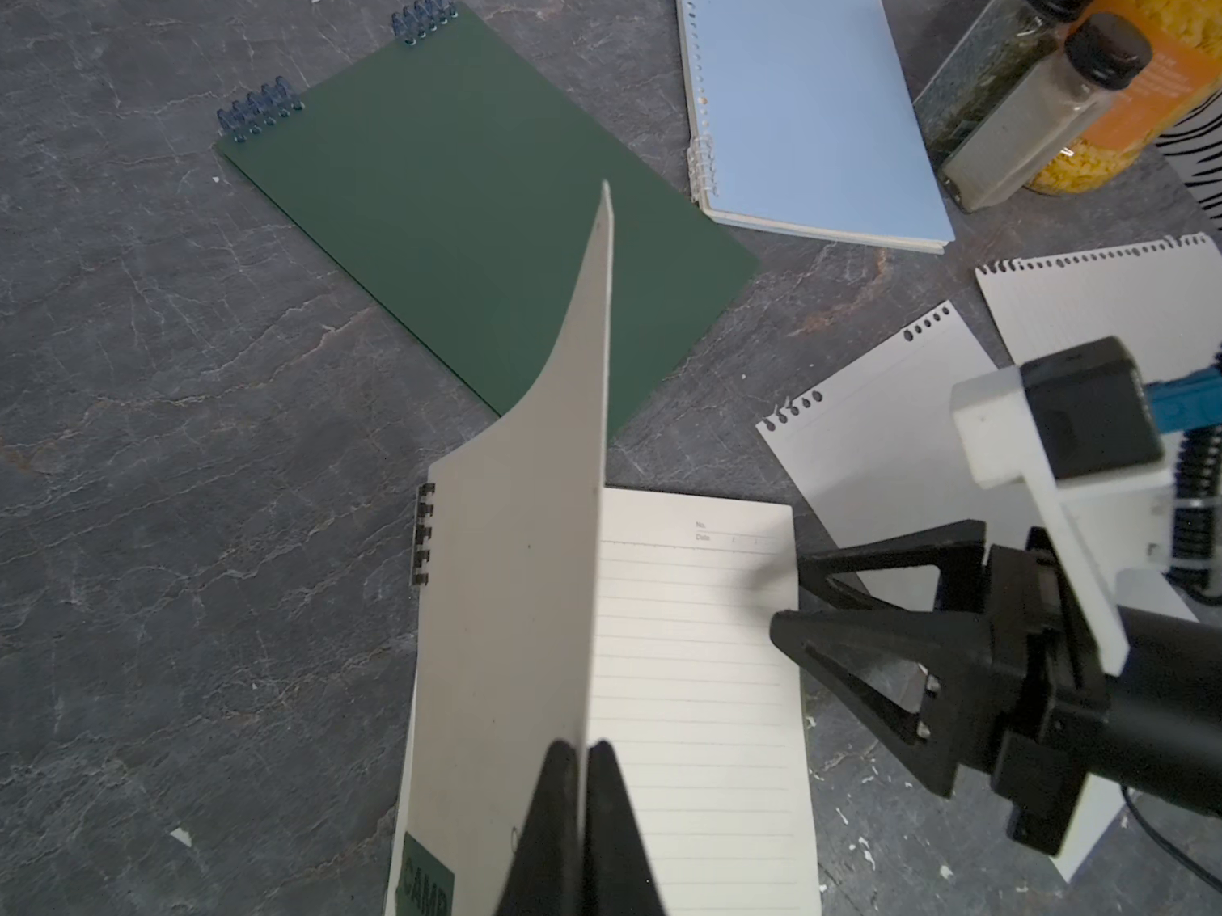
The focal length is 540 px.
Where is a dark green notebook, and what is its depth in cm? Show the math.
Pixel: (438, 166)
Edge pixels: (338, 74), (667, 373)
Apparent size = √((667 − 338)² + (373 − 74)²) = 445 px
Real size ≈ 26.3 cm
Distance = focal length × real size ÷ apparent size = 540 × 26.3 ÷ 445 = 31.9 cm
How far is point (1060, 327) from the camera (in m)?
0.379
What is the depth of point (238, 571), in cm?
23.6
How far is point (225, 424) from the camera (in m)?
0.254
